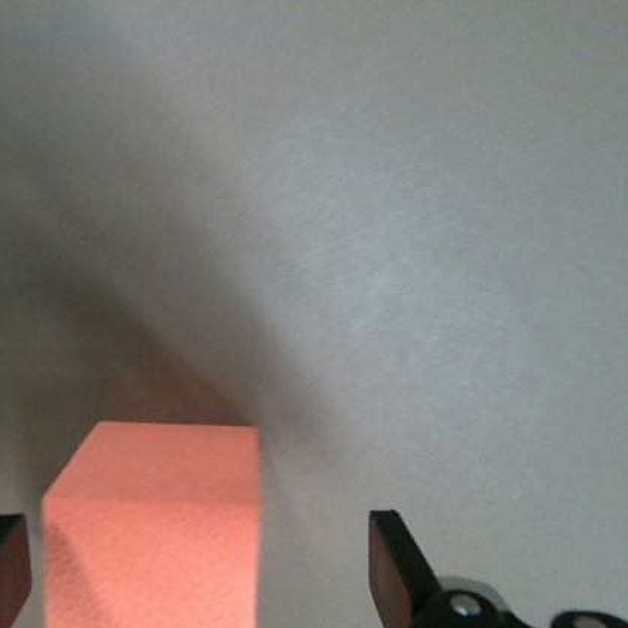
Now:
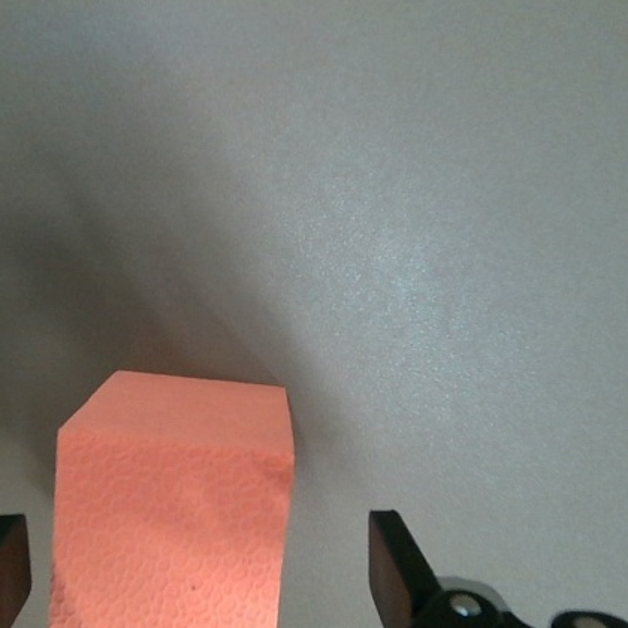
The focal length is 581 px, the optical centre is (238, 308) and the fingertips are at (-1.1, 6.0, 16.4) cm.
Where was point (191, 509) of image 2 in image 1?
[168, 561]
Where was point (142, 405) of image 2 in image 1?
[122, 462]
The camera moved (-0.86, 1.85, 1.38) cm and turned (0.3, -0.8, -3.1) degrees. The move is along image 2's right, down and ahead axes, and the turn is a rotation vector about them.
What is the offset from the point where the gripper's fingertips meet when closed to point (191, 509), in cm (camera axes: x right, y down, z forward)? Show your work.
In image 1: (168, 561)
Lens distortion: small
Corrected for the turn = (168, 561) rotated by (-0.3, 0.8, 3.1) degrees = (162, 560)
Disparity in y = 560 - 509 = 51 px
Pixels from centre = 560 - 308 = 252 px
Depth = (focal length * move down - pixels from centre * move ahead) / disparity = (581 * 1.85 - 252 * 1.38) / 51 = (1074.85 - 347.76) / 51 = 727.09 / 51 = 14.3 cm
Right of the camera = (x - centre x) * depth / focal length = (191 - 238) * 14.3 / 581 = -1.2 cm
Down from the camera = (y - centre y) * depth / focal length = (509 - 308) * 14.3 / 581 = 4.9 cm
From the fingertips = (right, down, depth) - fingertips = (-1.2, 4.9, 14.3) - (-1.1, 6.0, 16.4) = (-0.1, -1.1, -2.1) cm
Would closing now pinch that exact spot? maybe
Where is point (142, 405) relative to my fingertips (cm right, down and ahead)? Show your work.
In image 1: (122, 462)
Lens distortion: small
Corrected for the turn = (122, 462) rotated by (-0.3, 0.8, 3.1) degrees = (122, 459)
Disparity in y = 459 - 405 = 54 px
Pixels from centre = 459 - 308 = 151 px
Depth = (focal length * move down - pixels from centre * move ahead) / disparity = (581 * 1.85 - 151 * 1.38) / 54 = (1074.85 - 208.38) / 54 = 866.47 / 54 = 16.0 cm
Right of the camera = (x - centre x) * depth / focal length = (142 - 238) * 16.0 / 581 = -2.6 cm
Down from the camera = (y - centre y) * depth / focal length = (405 - 308) * 16.0 / 581 = 2.7 cm
From the fingertips = (right, down, depth) - fingertips = (-2.6, 2.7, 16.0) - (-1.1, 6.0, 16.4) = (-1.5, -3.3, -0.4) cm
Would closing now pinch that exact spot? no
